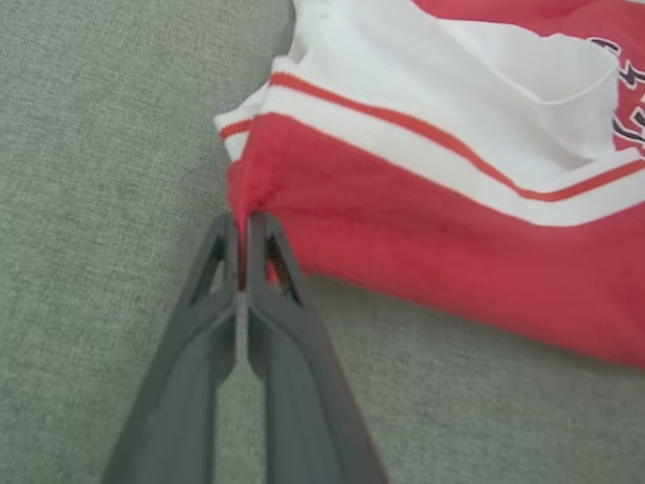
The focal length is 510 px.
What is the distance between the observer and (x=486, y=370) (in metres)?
0.143

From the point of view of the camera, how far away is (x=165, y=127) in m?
0.140

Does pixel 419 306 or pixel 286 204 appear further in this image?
pixel 419 306

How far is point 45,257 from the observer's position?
11.0 centimetres

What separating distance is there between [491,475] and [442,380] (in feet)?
0.079

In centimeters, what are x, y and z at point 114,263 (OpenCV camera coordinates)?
(-5.0, 0.5, 11.6)

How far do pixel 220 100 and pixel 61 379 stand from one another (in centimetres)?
9.3

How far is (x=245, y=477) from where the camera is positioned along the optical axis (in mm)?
111

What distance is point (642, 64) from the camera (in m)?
0.267

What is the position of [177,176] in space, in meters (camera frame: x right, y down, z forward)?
(-0.040, -0.018, 0.134)

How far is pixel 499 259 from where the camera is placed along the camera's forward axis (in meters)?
0.144

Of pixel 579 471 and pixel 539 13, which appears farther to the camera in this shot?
pixel 539 13

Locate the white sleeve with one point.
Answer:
(454, 80)

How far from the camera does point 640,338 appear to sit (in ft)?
0.542

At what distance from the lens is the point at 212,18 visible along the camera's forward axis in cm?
17.1

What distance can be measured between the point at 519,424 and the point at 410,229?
0.188 ft

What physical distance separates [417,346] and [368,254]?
0.092 feet
